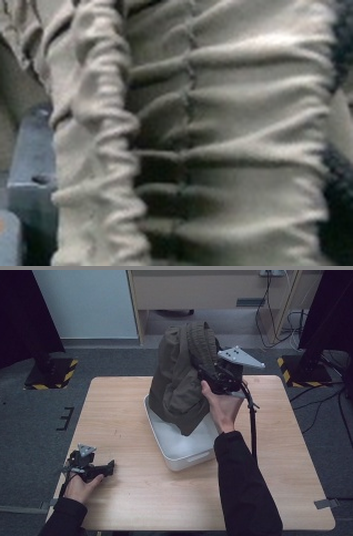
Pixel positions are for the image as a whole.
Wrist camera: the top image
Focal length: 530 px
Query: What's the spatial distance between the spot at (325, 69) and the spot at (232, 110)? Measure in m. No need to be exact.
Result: 0.01 m
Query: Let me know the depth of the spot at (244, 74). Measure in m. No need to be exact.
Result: 0.07 m
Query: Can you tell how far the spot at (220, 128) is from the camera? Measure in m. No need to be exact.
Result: 0.07 m
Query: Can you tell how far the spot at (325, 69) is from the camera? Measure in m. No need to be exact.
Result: 0.06 m
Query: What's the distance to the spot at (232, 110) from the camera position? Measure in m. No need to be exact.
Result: 0.07 m
